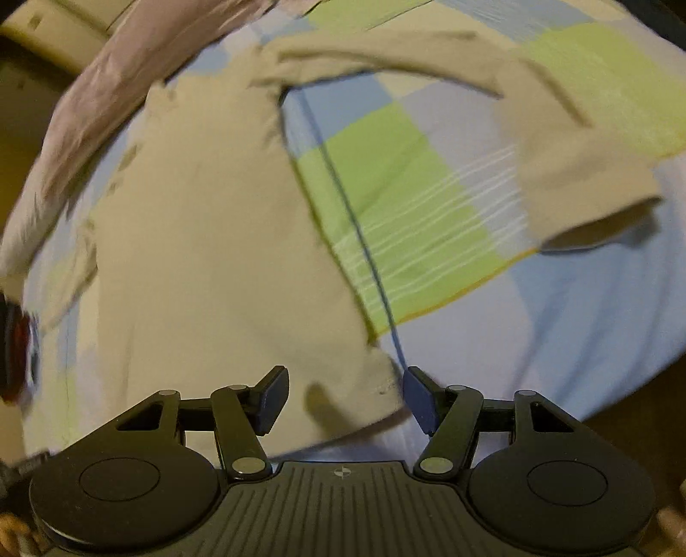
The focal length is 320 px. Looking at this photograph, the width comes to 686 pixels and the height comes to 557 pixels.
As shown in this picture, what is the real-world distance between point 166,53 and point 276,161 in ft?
1.585

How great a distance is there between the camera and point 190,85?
1.374ft

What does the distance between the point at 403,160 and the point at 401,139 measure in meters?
0.025

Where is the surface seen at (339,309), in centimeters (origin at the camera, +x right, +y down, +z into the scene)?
(0.0, 0.9, 20.8)

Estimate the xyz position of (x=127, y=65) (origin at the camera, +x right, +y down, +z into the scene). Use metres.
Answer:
(-0.442, -0.483, 0.421)

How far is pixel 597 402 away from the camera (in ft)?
0.443

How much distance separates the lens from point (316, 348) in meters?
0.206

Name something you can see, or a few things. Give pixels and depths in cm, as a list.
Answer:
- pinkish pillow [98, 98]: 44.9 cm
- checked bedsheet [386, 205]: 22.1 cm

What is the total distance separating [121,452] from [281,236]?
0.212 metres

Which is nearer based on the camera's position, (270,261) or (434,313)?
(434,313)

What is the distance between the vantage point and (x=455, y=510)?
0.141 feet

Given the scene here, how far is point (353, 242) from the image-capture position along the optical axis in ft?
0.731

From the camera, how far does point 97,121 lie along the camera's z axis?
475 mm

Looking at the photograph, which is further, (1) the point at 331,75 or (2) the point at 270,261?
(1) the point at 331,75

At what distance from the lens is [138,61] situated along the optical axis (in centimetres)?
42.0

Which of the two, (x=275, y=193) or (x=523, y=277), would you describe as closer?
(x=523, y=277)

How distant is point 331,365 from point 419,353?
56 mm

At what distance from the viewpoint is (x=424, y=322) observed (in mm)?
186
